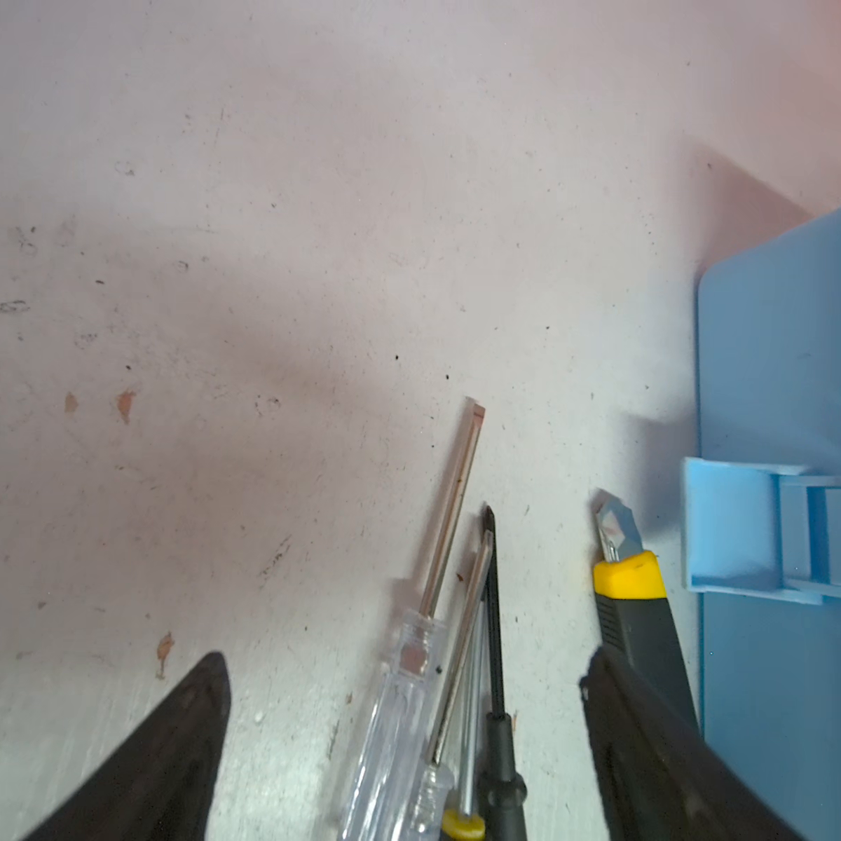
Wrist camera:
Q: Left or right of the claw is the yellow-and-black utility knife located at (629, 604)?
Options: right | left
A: right
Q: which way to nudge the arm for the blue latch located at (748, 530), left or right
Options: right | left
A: right
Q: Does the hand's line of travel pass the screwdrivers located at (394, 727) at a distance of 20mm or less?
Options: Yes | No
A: No
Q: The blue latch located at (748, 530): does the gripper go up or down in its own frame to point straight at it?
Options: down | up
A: down
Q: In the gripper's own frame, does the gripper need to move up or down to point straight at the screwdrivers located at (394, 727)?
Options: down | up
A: down
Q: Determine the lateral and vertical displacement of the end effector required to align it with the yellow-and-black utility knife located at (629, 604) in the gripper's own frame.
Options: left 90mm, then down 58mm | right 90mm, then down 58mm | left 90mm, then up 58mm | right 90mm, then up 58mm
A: right 90mm, then down 58mm
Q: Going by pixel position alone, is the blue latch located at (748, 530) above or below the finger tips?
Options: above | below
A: above
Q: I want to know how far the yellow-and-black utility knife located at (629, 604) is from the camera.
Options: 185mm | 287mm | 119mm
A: 185mm
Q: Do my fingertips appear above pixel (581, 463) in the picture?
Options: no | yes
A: no
